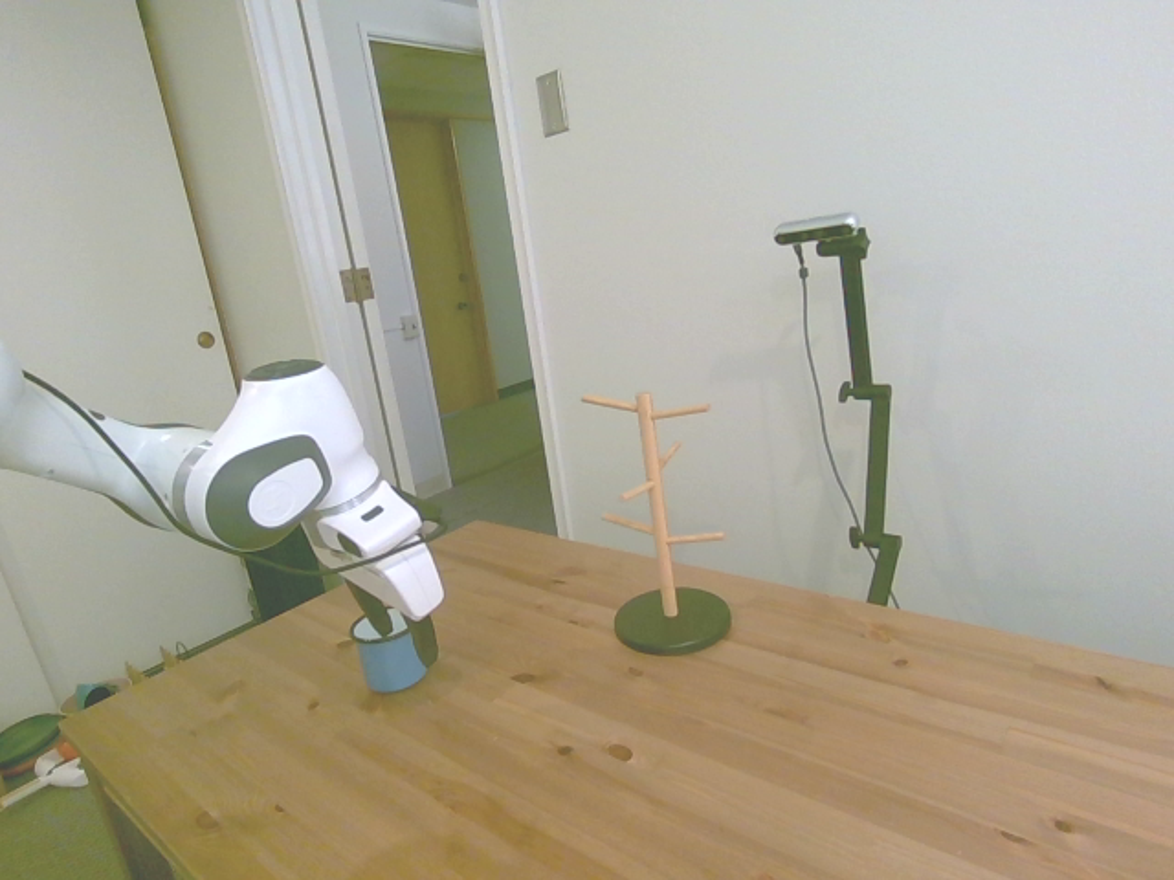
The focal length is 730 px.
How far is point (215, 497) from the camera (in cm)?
56.6
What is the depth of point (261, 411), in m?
0.609
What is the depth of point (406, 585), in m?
0.671
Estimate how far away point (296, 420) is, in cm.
62.3
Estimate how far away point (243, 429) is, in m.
0.598
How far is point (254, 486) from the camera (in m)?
0.575
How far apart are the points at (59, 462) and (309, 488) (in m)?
0.184
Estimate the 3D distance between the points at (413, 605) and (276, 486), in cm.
17.2
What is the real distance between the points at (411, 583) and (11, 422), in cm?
32.9
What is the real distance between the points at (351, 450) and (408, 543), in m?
0.102
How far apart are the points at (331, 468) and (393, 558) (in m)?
0.100
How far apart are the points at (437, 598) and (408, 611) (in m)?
0.029
